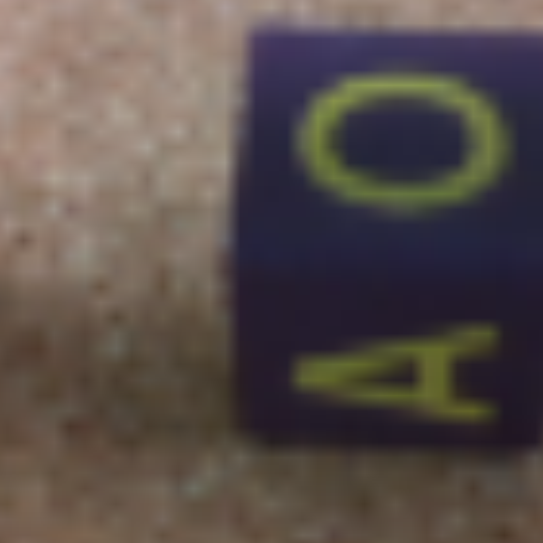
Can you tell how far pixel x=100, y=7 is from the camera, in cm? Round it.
22 cm

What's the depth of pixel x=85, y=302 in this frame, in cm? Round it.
19 cm

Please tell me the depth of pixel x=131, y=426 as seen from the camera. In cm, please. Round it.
18 cm

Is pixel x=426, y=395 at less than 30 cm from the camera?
Yes

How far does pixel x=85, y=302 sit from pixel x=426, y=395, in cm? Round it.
4 cm

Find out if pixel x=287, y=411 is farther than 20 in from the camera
No

